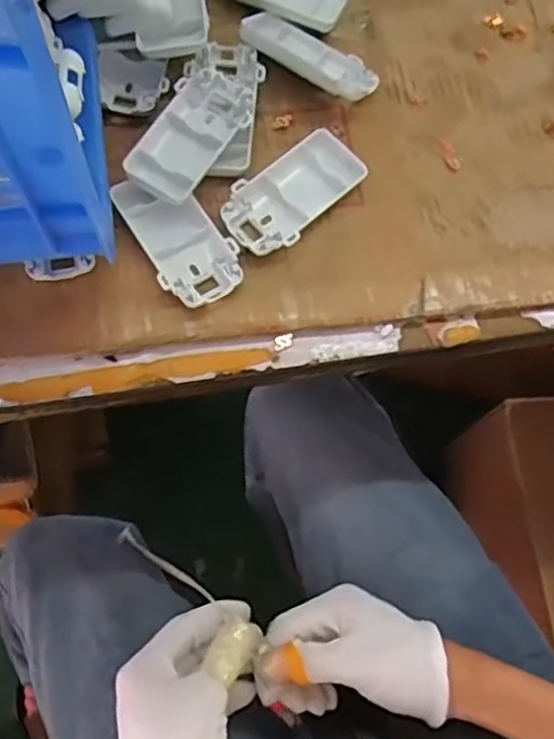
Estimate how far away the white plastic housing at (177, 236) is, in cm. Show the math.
Edges: (127, 179), (199, 307)
Real size ≈ 9.2 cm
Apparent size = √((199 − 127)² + (307 − 179)²) = 147 px
Focal length ≈ 690 px
Distance = focal length × real size ÷ apparent size = 690 × 9.2 ÷ 147 = 43.2 cm
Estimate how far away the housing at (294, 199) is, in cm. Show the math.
Edges: (236, 241), (342, 142)
Real size ≈ 9.3 cm
Apparent size = √((342 − 236)² + (241 − 142)²) = 145 px
Distance = focal length × real size ÷ apparent size = 690 × 9.3 ÷ 145 = 44.3 cm
